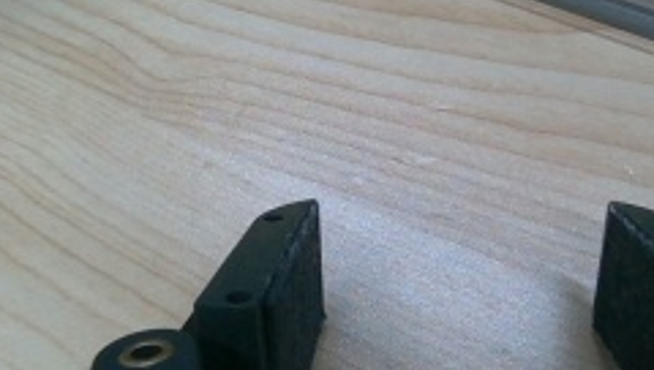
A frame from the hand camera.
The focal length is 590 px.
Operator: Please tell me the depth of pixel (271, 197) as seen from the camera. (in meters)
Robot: ~0.123 meters.
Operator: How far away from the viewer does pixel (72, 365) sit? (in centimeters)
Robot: ~10.8 centimeters.
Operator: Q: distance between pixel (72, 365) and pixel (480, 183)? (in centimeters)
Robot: ~8.3 centimeters.
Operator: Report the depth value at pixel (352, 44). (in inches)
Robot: ~5.7 inches.
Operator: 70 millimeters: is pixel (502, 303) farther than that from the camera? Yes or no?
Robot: Yes.
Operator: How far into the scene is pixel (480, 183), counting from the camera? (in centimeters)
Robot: ~11.9 centimeters.
